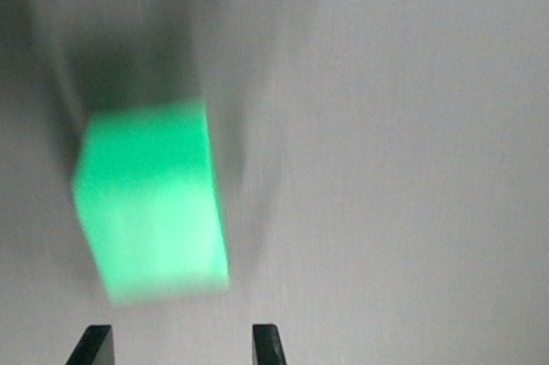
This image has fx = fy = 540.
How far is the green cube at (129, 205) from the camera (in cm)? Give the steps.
Real size ≈ 3.3 cm
Opposite edges: (78, 213), (216, 193)
Size in the image = √((216 - 78)² + (213 - 193)²) = 139 px
Distance from the camera = focal length · real size / size in the image = 540 · 3.3 / 139 = 12.8 cm
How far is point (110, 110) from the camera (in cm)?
15.3
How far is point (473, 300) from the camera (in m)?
0.21
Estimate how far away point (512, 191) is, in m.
0.18
